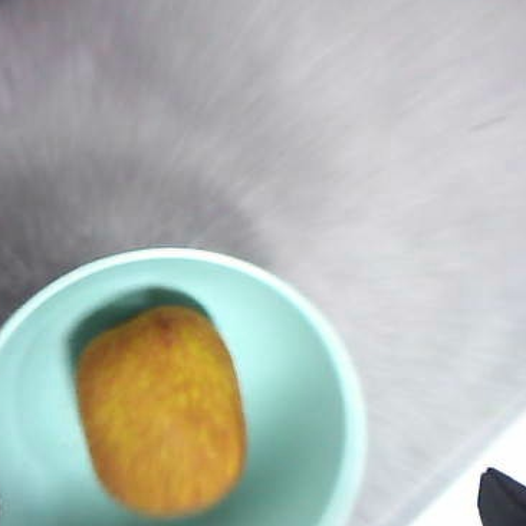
Width-wise, the orange-brown fruit at pixel <161, 411> comes in at 52 millimeters.
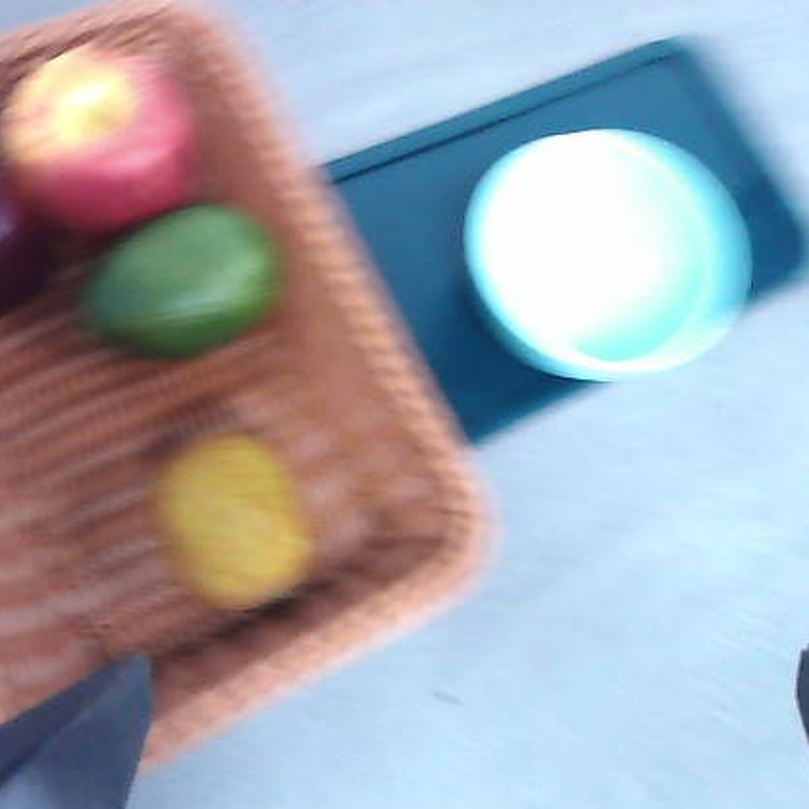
Width-wise, the golden fruit at pixel <235, 517> comes in at 52 millimeters.
